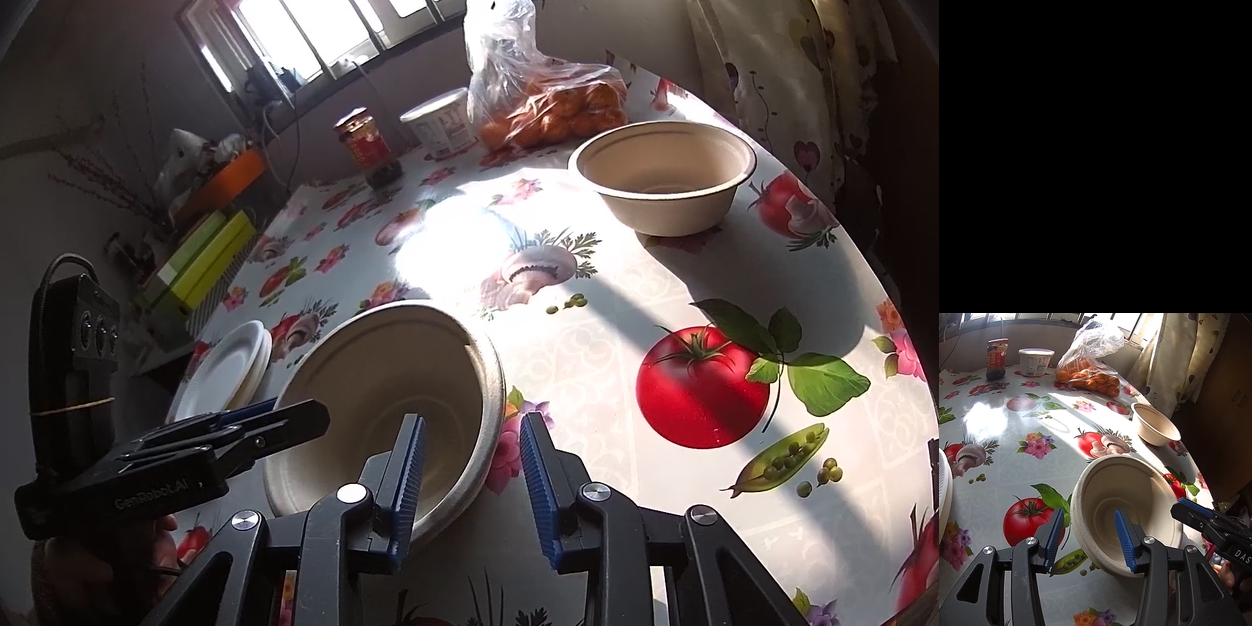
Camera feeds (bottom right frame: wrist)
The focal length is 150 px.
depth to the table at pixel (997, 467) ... 166 mm
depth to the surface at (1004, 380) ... 323 mm
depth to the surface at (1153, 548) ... 67 mm
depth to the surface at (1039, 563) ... 58 mm
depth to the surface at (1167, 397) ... 527 mm
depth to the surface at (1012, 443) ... 197 mm
